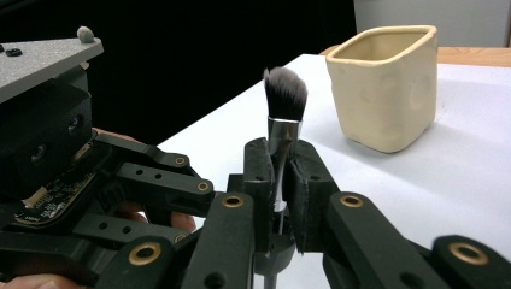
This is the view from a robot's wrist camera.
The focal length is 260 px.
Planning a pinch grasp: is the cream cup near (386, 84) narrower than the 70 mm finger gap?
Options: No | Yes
No
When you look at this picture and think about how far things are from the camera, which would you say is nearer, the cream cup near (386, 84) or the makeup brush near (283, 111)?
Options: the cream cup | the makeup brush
the makeup brush
